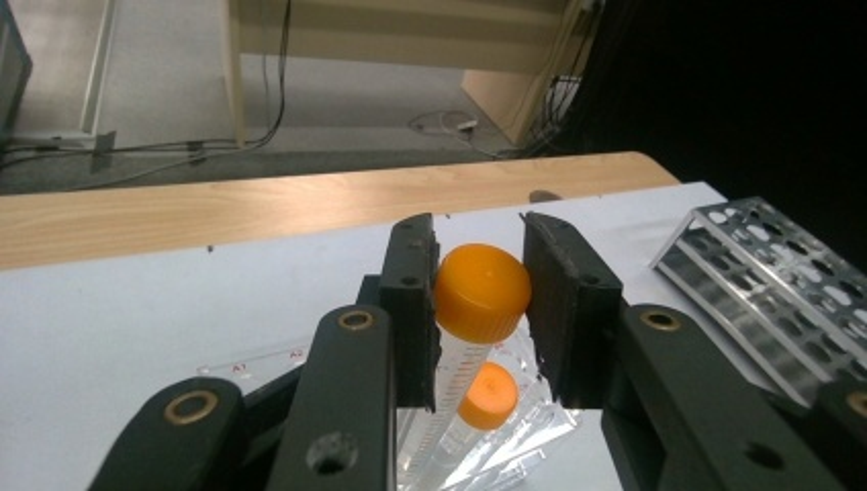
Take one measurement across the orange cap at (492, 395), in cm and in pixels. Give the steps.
Physical size: about 2.0 cm
Edge pixels: (476, 426), (506, 372)
Apparent size = sqrt((506 - 476)^2 + (426 - 372)^2) = 62 px
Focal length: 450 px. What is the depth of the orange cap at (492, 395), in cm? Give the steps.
Depth = focal length * physical size / apparent size = 450 * 2.0 / 62 = 14.5 cm
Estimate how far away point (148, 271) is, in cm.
29.4
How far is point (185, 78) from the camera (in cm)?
180.5
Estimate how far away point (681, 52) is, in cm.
114.8
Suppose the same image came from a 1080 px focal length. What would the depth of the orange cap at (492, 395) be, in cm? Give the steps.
Depth = focal length * physical size / apparent size = 1080 * 2.0 / 62 = 34.8 cm
